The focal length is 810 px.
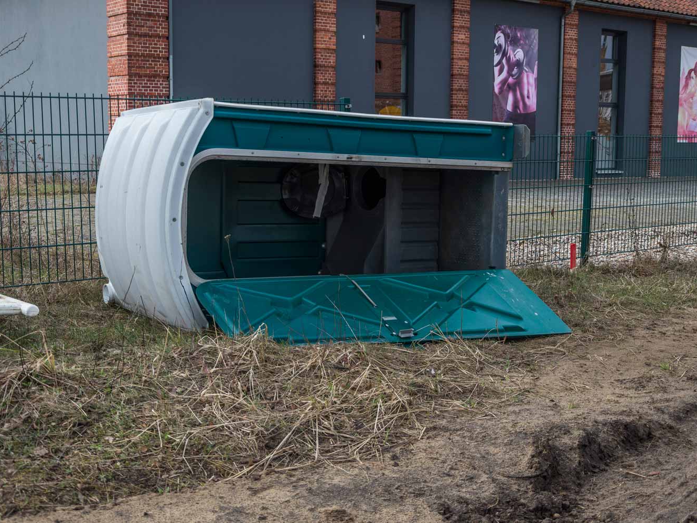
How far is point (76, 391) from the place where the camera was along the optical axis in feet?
14.4

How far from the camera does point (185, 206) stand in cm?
570

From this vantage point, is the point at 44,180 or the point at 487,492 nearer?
the point at 487,492

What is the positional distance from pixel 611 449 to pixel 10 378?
318 centimetres

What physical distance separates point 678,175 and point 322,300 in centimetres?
719

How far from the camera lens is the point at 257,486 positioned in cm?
363

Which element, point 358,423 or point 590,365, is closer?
point 358,423

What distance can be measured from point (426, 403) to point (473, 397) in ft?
1.12

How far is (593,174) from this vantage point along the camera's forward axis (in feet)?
31.4

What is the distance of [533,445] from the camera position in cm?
411

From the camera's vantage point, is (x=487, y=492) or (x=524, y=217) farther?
(x=524, y=217)

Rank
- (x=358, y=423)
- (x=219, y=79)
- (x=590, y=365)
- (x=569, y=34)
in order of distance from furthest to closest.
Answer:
(x=569, y=34) > (x=219, y=79) > (x=590, y=365) > (x=358, y=423)

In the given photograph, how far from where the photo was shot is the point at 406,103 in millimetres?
22131

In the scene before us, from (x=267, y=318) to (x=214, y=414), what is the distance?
1.48 meters

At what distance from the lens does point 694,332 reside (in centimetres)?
693

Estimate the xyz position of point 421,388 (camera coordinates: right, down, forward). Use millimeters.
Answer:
(447, 773, 4952)

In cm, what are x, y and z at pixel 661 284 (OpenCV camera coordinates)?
(334, 25, 873)

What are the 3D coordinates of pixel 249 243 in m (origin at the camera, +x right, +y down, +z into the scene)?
(-0.90, -0.17, 7.36)

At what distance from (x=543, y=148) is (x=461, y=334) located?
1429 centimetres

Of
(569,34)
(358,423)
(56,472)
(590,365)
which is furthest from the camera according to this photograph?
(569,34)

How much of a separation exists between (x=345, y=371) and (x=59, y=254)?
16.1ft

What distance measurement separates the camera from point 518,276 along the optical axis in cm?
880

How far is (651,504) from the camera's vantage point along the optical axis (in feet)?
11.7
